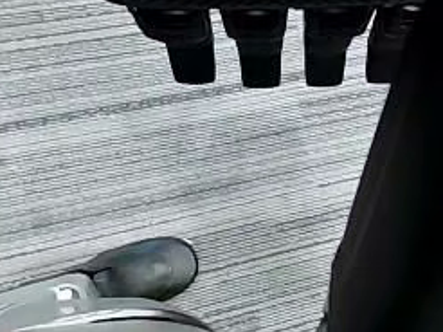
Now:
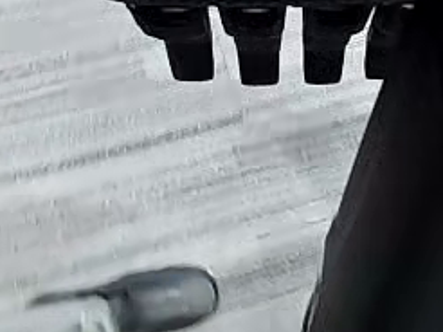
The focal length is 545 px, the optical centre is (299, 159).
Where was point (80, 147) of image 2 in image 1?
[157, 89]
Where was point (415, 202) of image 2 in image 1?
on the gripper
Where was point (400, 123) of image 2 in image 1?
on the gripper
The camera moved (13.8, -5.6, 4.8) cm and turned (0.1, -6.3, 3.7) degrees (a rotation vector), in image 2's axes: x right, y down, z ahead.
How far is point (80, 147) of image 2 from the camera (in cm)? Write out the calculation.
Same point in image 1: (157, 89)
Lens distortion: small
Corrected for the turn = (157, 89) rotated by (-0.1, 6.3, -3.7) degrees = (215, 99)
Shift in x = 215 - 80 = 135 px
Pixels from centre = 215 - 299 = -84 px
Depth = (focal length * move right - pixels from centre * move ahead) / shift = (545 * 13.8 - (-84) * 4.8) / 135 = (7521 - (-403.2)) / 135 = 7924.2 / 135 = 58.7 cm
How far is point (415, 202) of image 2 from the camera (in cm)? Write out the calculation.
Same point in image 1: it moves with the camera, so can't triangulate
Depth ≈ 6.0 cm
